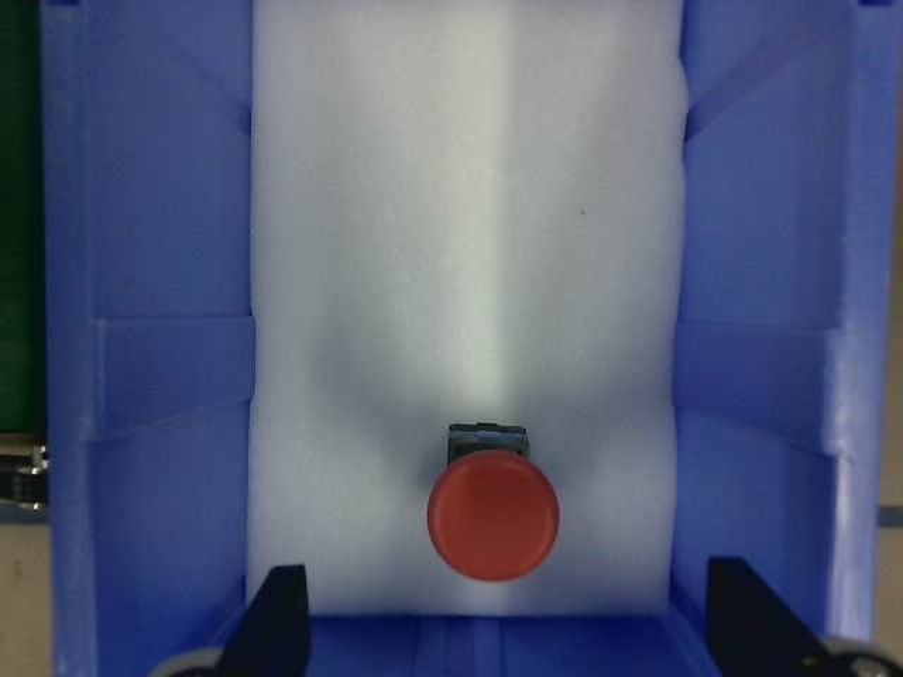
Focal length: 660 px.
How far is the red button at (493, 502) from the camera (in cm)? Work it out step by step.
Actual span ≈ 3.7 cm
Opposite edges: (429, 502), (558, 502)
Apparent span = 558 - 429 = 129 px
Depth = focal length · actual span / apparent span = 660 · 3.7 / 129 = 18.9 cm
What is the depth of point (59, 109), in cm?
15.4
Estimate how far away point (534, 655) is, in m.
0.24
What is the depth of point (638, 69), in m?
0.26
